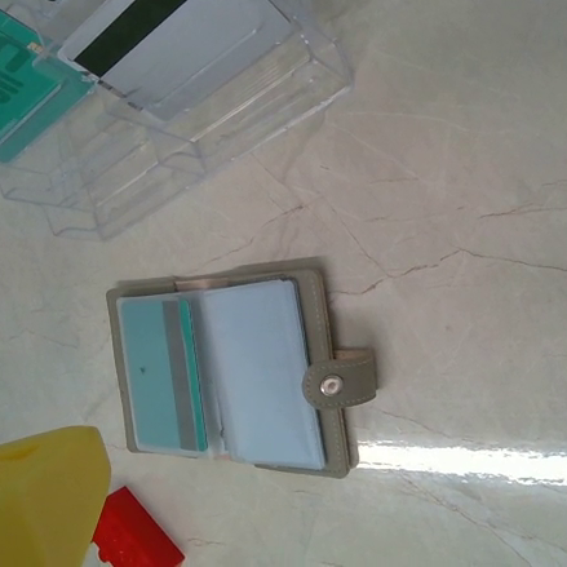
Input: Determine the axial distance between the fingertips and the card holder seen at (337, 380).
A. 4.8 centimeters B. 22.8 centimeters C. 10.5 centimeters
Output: C
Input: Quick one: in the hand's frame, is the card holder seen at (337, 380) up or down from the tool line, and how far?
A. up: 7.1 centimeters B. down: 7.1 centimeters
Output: B
